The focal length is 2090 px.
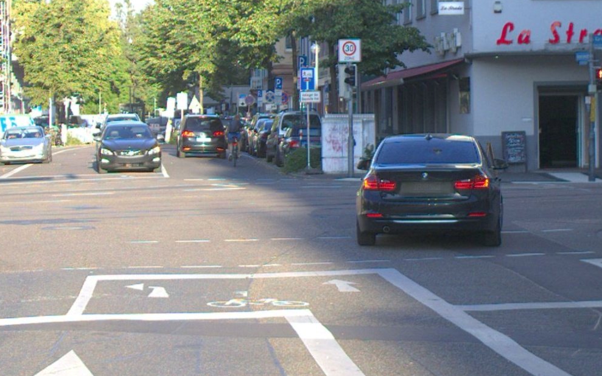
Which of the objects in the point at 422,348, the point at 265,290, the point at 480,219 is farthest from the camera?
the point at 480,219

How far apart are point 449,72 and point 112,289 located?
4712 cm

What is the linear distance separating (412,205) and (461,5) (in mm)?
32339

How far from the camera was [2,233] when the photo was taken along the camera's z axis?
87.8 feet

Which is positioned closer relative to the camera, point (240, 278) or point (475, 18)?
point (240, 278)

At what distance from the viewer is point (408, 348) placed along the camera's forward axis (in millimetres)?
14628

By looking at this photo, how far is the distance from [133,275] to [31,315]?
14.0 ft

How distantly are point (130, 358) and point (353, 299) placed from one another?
205 inches

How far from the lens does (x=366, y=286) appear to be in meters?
19.7

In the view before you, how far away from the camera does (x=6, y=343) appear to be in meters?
14.4

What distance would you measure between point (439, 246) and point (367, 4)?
35.1m

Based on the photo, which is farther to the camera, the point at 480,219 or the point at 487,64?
the point at 487,64

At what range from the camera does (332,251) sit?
24.5 metres

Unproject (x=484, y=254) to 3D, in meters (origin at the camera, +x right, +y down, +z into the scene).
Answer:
(2.10, 0.75, 24.08)

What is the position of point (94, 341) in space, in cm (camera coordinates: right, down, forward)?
(-143, 106, 1444)

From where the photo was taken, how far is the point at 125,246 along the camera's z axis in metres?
24.5

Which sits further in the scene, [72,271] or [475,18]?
[475,18]

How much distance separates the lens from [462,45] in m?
62.1

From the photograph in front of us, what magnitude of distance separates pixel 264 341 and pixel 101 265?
22.8 feet

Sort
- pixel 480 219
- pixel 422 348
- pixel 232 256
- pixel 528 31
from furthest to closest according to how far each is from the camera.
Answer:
pixel 528 31, pixel 480 219, pixel 232 256, pixel 422 348

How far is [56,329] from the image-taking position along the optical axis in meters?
15.2

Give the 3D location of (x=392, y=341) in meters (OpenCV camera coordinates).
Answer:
(0.65, 1.09, 14.99)

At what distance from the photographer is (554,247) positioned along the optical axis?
24.7 metres
